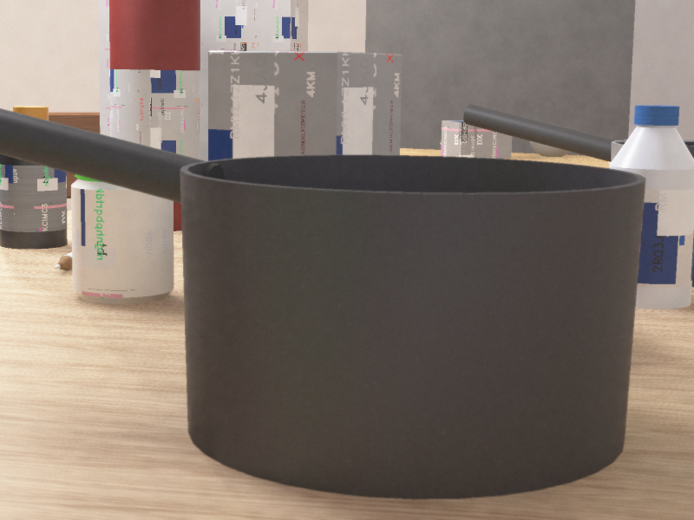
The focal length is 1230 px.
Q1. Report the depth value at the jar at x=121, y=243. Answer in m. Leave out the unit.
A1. 0.812

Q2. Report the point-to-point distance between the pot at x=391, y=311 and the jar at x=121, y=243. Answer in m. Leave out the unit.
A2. 0.401

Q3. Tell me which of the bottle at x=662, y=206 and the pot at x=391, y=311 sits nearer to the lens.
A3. pot

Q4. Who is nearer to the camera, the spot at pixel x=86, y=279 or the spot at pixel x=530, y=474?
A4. spot at pixel x=530, y=474

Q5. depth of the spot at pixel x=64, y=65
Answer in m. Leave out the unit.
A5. 4.204

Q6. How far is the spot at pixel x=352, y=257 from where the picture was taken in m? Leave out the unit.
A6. 0.447

